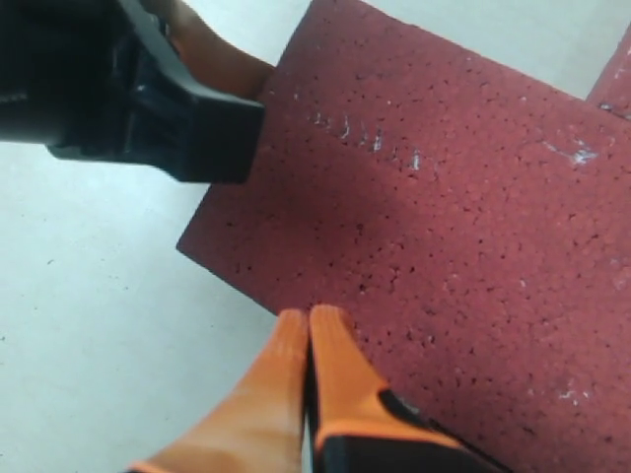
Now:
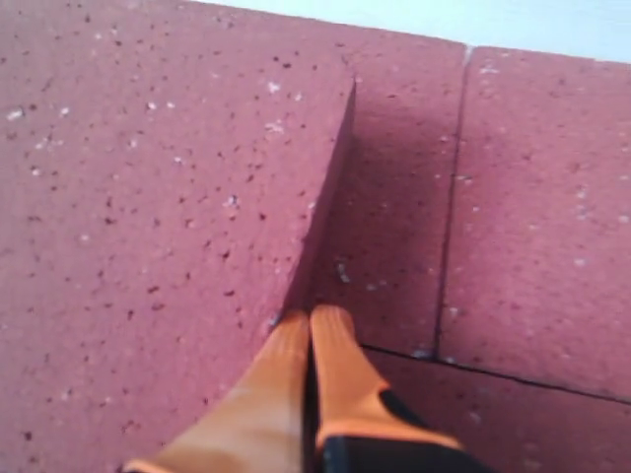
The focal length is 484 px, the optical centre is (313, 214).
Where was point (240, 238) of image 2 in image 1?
out of view
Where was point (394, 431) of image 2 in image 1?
on the gripper
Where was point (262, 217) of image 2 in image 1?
out of view
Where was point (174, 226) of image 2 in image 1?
out of view
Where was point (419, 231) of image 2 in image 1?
out of view
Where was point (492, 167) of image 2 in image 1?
out of view
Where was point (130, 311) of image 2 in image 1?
out of view
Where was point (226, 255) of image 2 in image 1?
out of view
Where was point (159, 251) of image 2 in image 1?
out of view
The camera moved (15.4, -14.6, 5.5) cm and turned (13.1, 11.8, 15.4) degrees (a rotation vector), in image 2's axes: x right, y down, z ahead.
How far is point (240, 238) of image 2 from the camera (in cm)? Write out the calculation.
In image 1: out of view, so can't triangulate
Depth by eye ≈ 12.2 cm
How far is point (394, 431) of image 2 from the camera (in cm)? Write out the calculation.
In image 1: it moves with the camera, so can't triangulate
Depth by eye ≈ 6.9 cm
